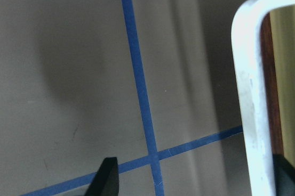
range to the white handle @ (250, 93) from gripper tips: 64 mm
